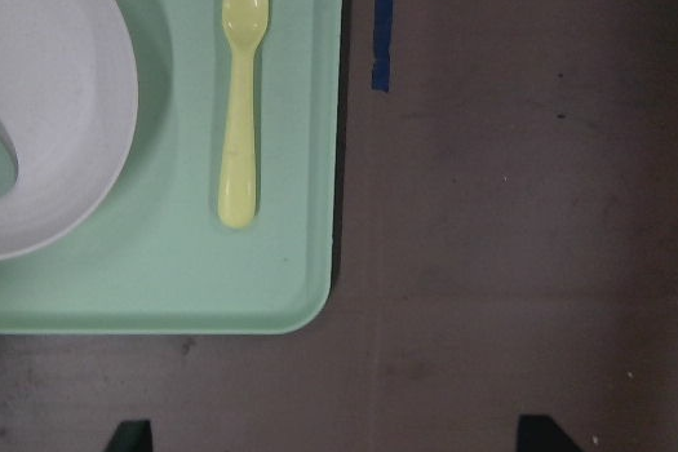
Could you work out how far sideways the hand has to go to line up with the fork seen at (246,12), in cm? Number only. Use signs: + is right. -3.6
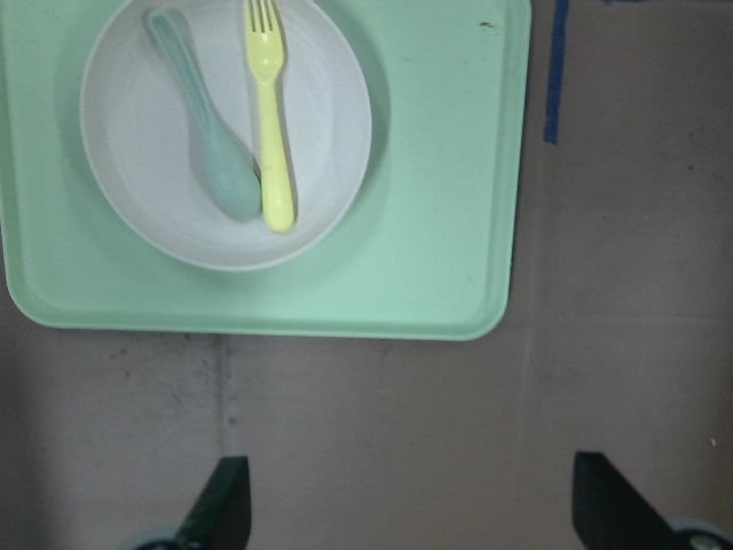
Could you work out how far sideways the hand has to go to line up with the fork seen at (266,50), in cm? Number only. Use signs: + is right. -8.4
